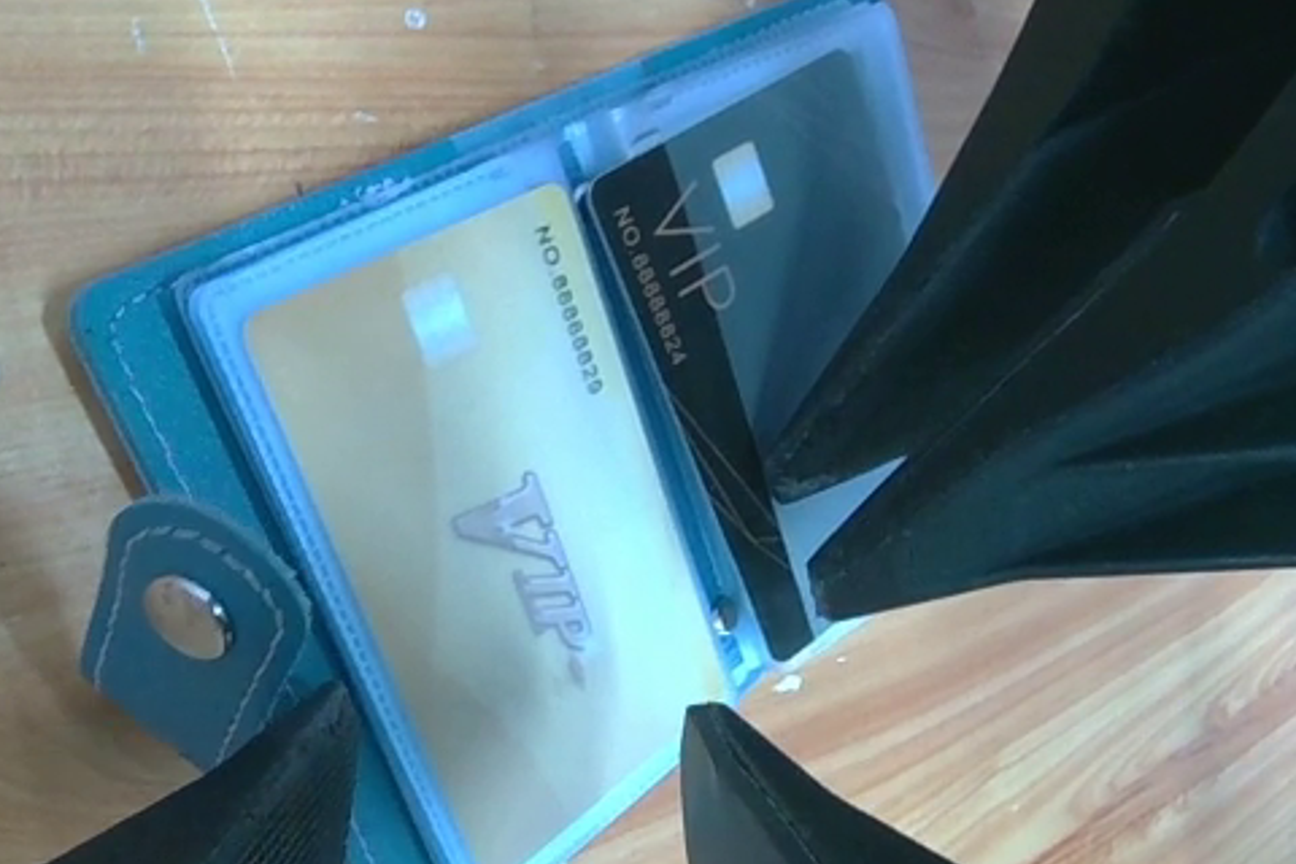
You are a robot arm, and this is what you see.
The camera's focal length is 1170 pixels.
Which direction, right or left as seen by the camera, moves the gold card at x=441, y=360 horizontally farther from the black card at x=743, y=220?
Left

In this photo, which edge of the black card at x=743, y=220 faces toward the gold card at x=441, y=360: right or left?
Left

